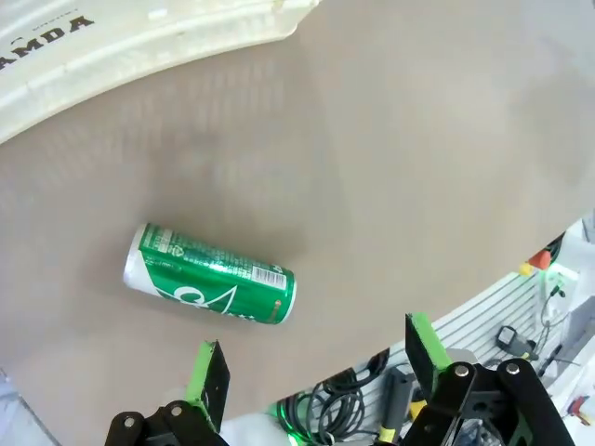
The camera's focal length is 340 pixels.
Operator: Order the spot at (440,85) and the spot at (528,330) by distance to the camera: which is closest?
a: the spot at (440,85) b: the spot at (528,330)
Robot: a
Operator: How far is the spot at (540,93) from me, looking through this camera?
a: 0.395 m b: 0.853 m c: 0.183 m d: 1.844 m
Robot: a
Operator: What is the direct line distance between the spot at (535,81) and the spot at (231,427)?
a: 1.515 m b: 0.706 m
Robot: b
Operator: How far back from the lens is the spot at (457,220)?
a: 1.857 m b: 0.377 m c: 0.641 m d: 1.091 m
Robot: b
Operator: Distance of the spot at (535,81) from the lens?
a: 0.251 m b: 0.387 m
Robot: b
Operator: Report the depth value at the spot at (231,427).
a: 0.212 m b: 0.445 m
Robot: b
Operator: What distance is the spot at (59,384) from the camera at?
a: 0.265 m b: 0.162 m
Robot: a
